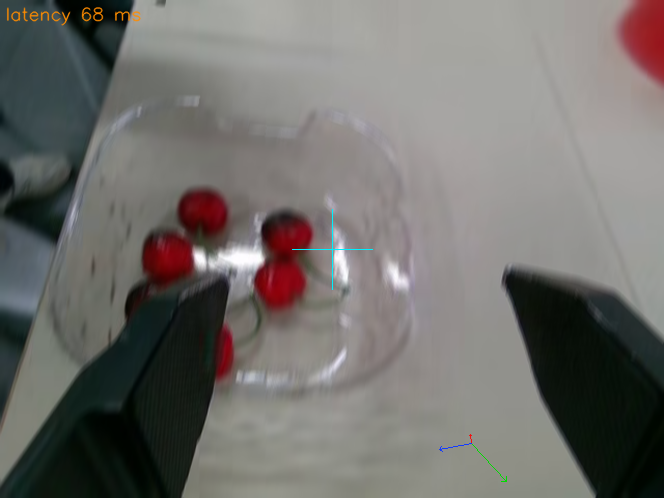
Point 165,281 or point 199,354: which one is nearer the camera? point 199,354
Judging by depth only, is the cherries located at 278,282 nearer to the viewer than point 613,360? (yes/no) no
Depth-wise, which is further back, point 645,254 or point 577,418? point 645,254
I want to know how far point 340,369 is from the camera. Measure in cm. 23.5 centimeters
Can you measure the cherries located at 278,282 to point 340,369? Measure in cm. 6.2 centimeters
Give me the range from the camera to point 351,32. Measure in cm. 37.2 centimeters
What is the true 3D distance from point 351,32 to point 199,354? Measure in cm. 36.9 centimeters
